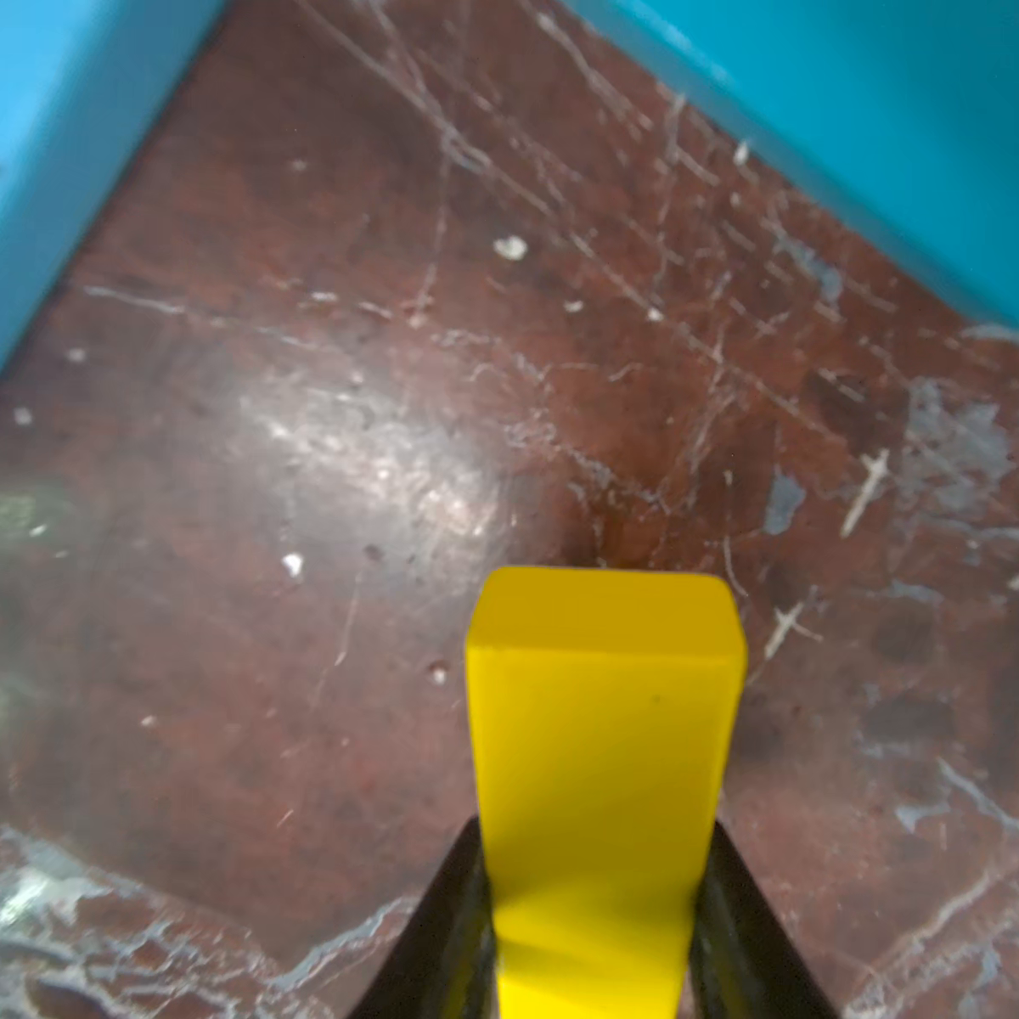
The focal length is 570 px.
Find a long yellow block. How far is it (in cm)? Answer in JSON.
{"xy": [603, 655], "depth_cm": 6.4}
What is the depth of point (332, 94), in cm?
6.9
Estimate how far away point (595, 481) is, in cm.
8.5
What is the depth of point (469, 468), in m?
0.086
